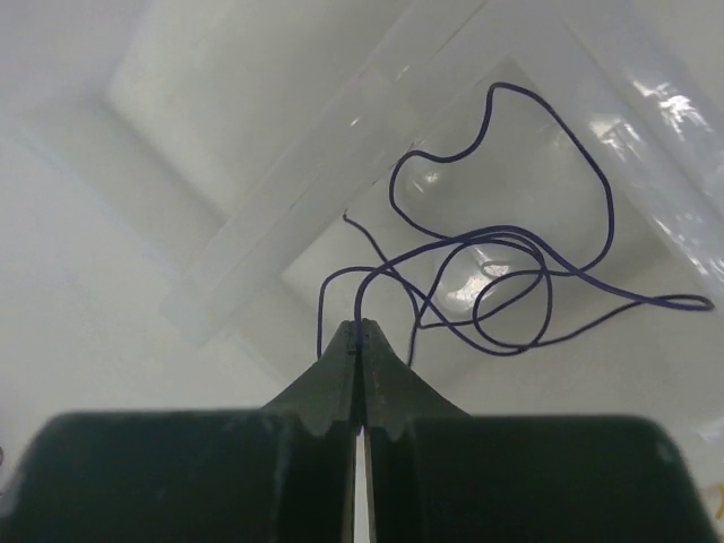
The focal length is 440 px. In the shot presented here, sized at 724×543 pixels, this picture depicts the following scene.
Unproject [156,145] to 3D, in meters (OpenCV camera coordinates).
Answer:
(-0.099, -0.063, 0.209)

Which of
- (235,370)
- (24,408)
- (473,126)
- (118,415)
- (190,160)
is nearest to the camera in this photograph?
(118,415)

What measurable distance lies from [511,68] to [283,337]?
15.8 cm

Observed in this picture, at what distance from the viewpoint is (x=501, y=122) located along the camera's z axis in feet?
0.53

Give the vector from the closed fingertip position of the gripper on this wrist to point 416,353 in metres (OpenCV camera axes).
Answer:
(0.028, 0.020, 0.070)

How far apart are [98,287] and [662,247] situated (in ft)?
0.97

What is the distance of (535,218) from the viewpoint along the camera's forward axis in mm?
174

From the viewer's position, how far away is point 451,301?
20.1cm

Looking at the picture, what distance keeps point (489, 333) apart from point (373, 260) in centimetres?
6.2

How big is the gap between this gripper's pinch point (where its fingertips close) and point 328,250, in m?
0.07

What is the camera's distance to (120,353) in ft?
0.96

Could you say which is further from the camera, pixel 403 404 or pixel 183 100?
pixel 183 100

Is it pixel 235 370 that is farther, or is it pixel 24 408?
pixel 24 408

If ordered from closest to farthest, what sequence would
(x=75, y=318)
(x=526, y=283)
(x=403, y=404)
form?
(x=403, y=404) → (x=526, y=283) → (x=75, y=318)

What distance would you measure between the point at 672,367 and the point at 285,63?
203mm

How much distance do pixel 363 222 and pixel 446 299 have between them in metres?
0.05

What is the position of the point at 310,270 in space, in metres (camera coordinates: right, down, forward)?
(-0.026, -0.003, 0.217)

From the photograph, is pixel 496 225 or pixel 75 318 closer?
pixel 496 225

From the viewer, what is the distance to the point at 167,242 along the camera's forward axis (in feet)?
0.76

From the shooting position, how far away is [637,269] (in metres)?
0.17

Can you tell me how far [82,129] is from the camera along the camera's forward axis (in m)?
0.20

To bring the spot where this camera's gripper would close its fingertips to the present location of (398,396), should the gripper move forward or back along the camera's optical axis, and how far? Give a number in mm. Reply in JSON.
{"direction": "back", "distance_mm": 65}

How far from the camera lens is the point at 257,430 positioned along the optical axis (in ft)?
0.11

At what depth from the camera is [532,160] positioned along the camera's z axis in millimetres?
165

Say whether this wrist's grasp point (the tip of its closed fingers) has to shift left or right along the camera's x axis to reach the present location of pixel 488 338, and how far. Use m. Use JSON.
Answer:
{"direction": "right", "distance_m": 0.059}

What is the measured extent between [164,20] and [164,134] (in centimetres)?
4.7

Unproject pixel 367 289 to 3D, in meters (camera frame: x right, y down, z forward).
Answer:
(0.002, 0.005, 0.212)
